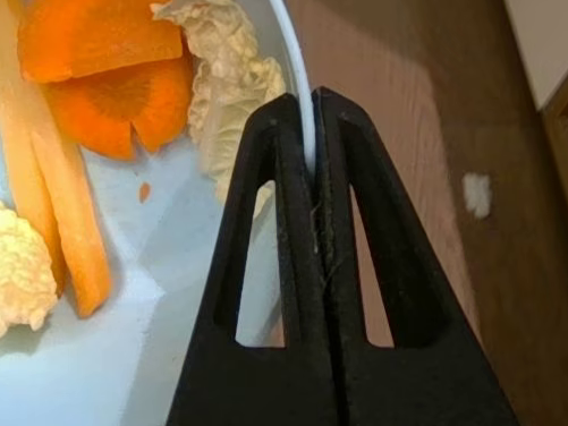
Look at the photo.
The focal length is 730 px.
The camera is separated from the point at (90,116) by 8.4 in.
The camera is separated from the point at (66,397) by 7.7 in.
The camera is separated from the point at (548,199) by 29.0 in.
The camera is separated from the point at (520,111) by 31.3 in.
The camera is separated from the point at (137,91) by 8.3 in.
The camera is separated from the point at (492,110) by 31.1 in.
